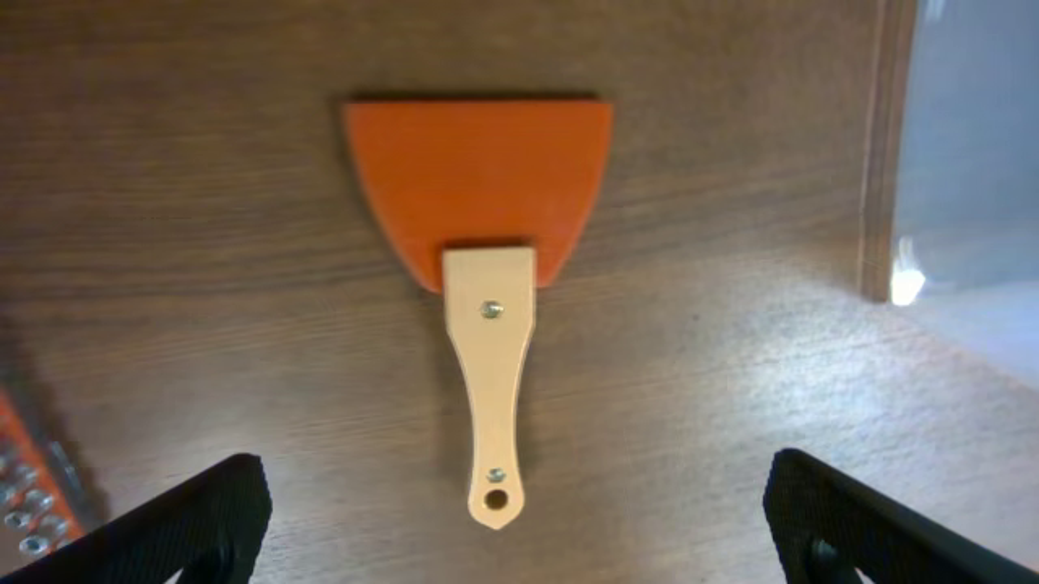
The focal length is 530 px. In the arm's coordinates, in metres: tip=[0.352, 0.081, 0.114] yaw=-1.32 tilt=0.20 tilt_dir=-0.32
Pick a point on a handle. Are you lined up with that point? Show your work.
Handle: at (489, 274)
Where the gripper would land: (486, 300)
Error right in the image ~ 0.000 m
Error up in the image ~ 0.009 m
Image right, in the arm's axes = (cos(yaw), sin(yaw)) = (cos(-1.32), sin(-1.32)) = (0.248, -0.969)
Image up, in the arm's axes = (-sin(yaw), cos(yaw)) = (0.969, 0.248)
Move = error right * image right + error up * image up = 0.000 * (0.248, -0.969) + 0.009 * (0.969, 0.248) = (0.009, 0.002) m
Goal = tip + move = (0.352, 0.081) + (0.009, 0.002) = (0.361, 0.083) m
Distance to move = sqrt(0.009**2 + 0.002**2) = 0.009 m
Lined up (within 0.02 m)? 0.009 < 0.02, so yes
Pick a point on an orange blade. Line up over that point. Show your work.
Orange blade: at (481, 169)
Where the gripper would land: (486, 300)
Error right in the image ~ -0.002 m
Error up in the image ~ 0.048 m
Image right, in the arm's axes = (cos(yaw), sin(yaw)) = (cos(-1.32), sin(-1.32)) = (0.248, -0.969)
Image up, in the arm's axes = (-sin(yaw), cos(yaw)) = (0.969, 0.248)
Move = error right * image right + error up * image up = -0.002 * (0.248, -0.969) + 0.048 * (0.969, 0.248) = (0.046, 0.014) m
Goal = tip + move = (0.352, 0.081) + (0.046, 0.014) = (0.398, 0.095) m
Distance to move = sqrt(0.046**2 + 0.014**2) = 0.048 m
Lined up to begin with (within 0.02 m)? 0.048 >= 0.02, so no
